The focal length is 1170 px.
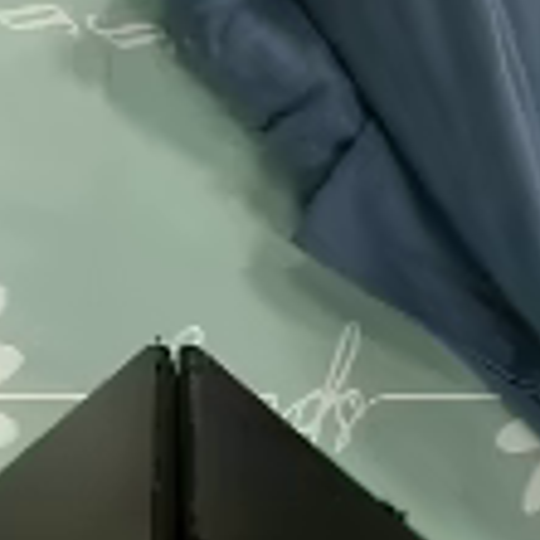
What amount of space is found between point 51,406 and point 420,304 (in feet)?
0.468

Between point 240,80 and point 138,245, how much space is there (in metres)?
0.065

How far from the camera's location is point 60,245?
0.354 meters

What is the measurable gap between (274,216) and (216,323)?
0.043m

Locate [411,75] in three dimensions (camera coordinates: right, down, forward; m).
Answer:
(0.046, -0.063, 0.379)

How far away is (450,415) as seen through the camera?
44.4 centimetres

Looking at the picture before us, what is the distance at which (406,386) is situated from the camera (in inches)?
16.99

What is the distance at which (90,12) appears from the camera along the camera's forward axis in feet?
1.183

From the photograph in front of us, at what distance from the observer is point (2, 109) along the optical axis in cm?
34.3

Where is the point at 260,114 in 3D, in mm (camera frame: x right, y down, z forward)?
(-3, -52, 391)

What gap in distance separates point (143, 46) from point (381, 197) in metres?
0.097

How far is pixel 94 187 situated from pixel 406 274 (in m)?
0.119

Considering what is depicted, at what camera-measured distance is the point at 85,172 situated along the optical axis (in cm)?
35.9

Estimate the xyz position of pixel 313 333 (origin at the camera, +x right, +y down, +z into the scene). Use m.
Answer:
(0.015, 0.022, 0.408)

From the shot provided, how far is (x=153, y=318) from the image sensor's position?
0.372m

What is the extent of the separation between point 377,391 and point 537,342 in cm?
6.3

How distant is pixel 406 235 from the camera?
409mm

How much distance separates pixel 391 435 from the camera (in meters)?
0.427
